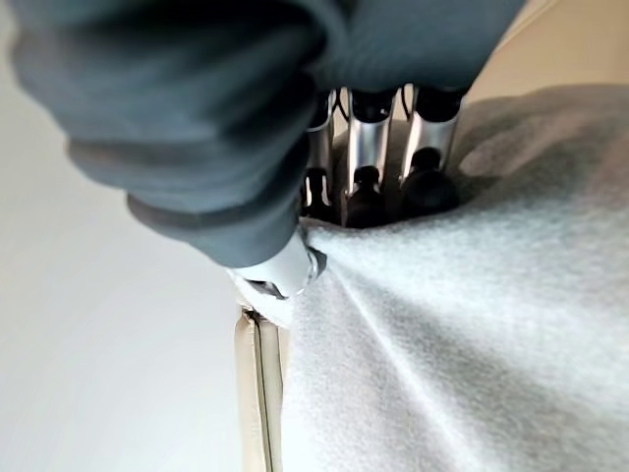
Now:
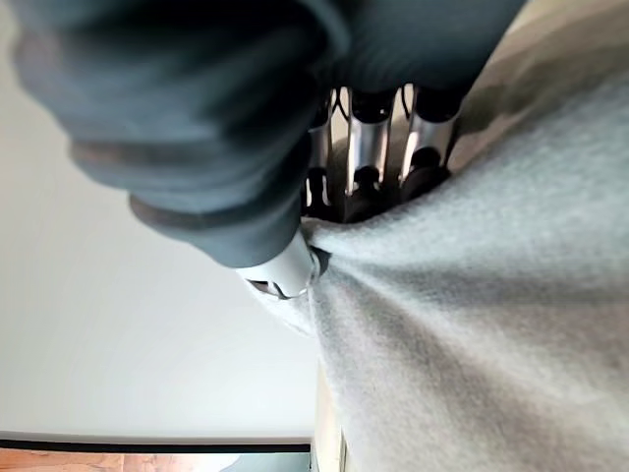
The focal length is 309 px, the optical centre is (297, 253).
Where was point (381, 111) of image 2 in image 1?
on the gripper
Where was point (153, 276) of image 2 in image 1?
[56, 355]
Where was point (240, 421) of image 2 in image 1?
out of view
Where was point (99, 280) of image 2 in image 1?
out of view
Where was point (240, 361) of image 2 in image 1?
[155, 426]
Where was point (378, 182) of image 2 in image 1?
moved
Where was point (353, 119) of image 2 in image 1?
on the gripper
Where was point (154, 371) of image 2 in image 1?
[61, 456]
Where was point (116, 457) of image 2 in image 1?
out of view
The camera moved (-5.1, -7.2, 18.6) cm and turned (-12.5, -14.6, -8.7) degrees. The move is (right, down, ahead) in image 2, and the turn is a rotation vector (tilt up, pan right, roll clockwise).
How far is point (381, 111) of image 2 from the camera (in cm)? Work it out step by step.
In image 1: it moves with the camera, so can't triangulate
Depth ~ 9.4 cm
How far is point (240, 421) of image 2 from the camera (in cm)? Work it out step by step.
In image 1: out of view, so can't triangulate
Depth ~ 90.8 cm
